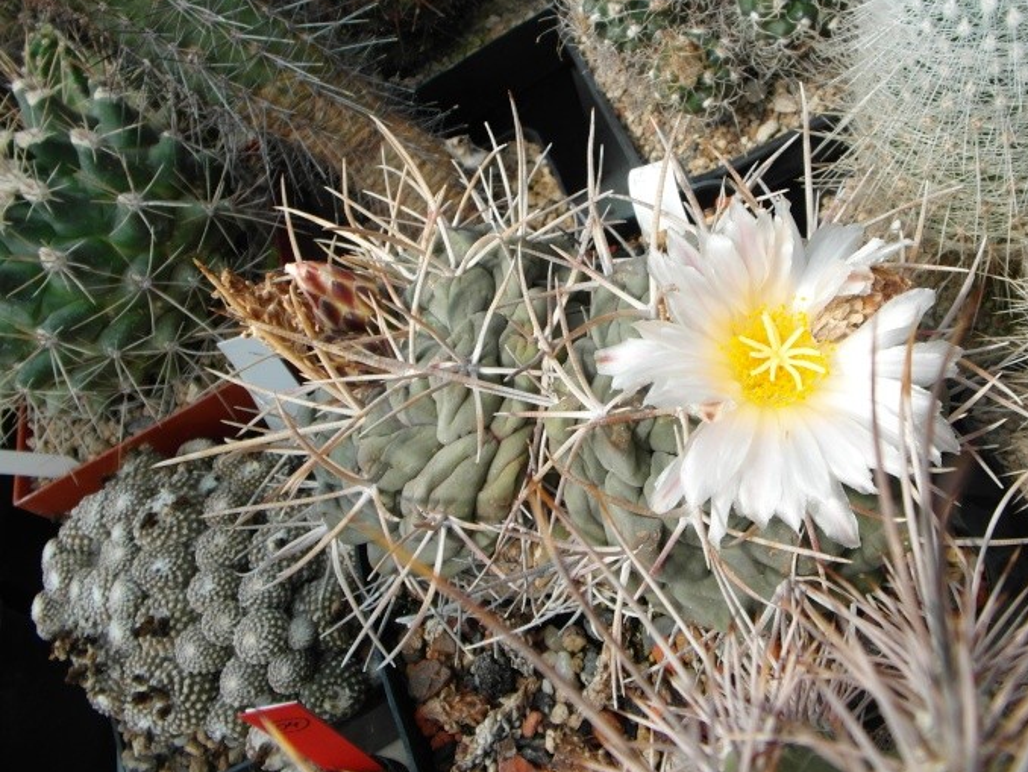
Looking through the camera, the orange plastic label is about 10in away.
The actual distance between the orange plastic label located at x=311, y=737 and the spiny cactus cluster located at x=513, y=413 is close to 3in.
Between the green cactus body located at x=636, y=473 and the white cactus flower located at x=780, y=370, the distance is 1in.
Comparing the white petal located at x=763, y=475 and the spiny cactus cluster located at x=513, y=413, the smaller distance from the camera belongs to the white petal.
